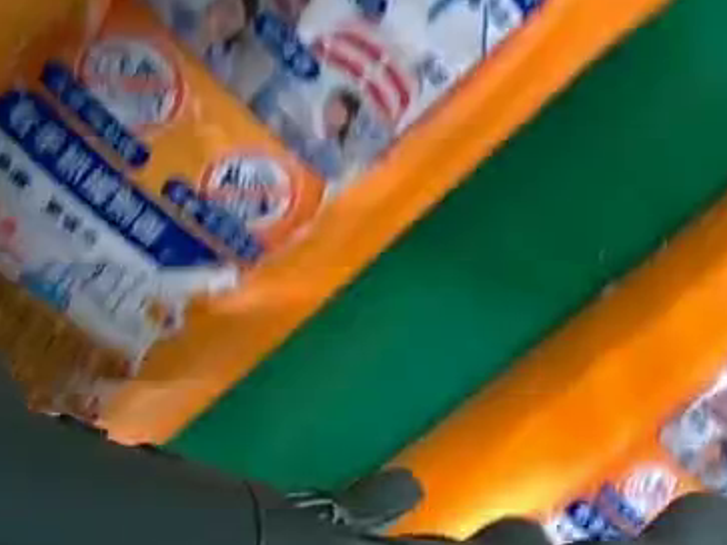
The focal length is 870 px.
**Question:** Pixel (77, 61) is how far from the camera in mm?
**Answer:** 170

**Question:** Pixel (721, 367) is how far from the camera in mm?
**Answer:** 223

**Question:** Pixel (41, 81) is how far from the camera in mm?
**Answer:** 172

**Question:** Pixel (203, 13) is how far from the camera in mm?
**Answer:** 166

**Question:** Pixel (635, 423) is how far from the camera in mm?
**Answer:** 229

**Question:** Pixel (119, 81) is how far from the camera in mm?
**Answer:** 171

